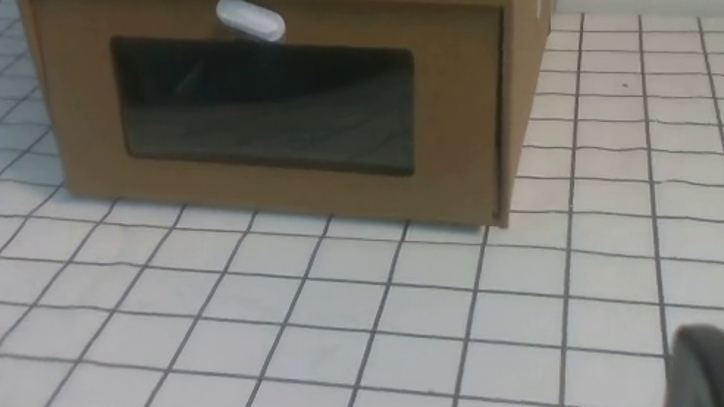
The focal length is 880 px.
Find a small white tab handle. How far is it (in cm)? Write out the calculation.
Pixel: (251, 19)
Edge pixels: (216, 7), (284, 31)
Apparent size = √((284 − 216)² + (31 − 7)²) = 72 px
True size ≈ 3.9 cm
Depth = focal length × true size / apparent size = 880 × 3.9 / 72 = 47.7 cm
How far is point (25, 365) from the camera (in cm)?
44.8
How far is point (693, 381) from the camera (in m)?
0.098
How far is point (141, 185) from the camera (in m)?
0.561
